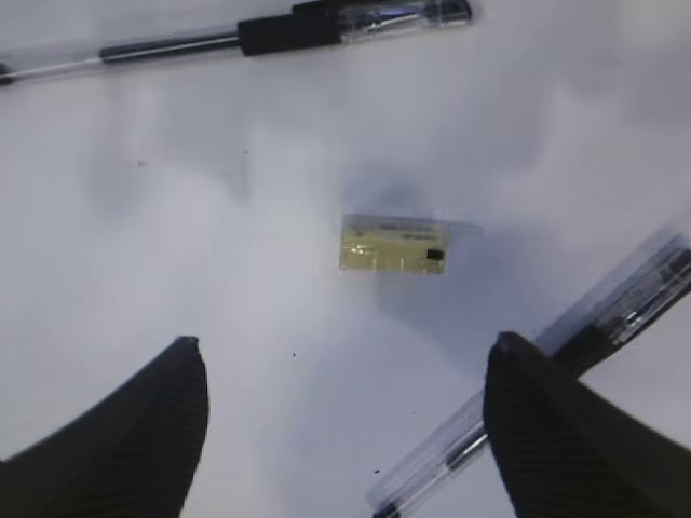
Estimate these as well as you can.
**Looking at the wrist camera feed, what's the up/down separation between the pen at pixel (322, 22) and the gripper's pointing line, in centimeters? Round it.**
7 centimeters up.

**Please estimate how far the pen at pixel (322, 22) lies ahead of the gripper tips along its pointing axis. Report lengths in centimeters. Round it.**
7 centimeters.

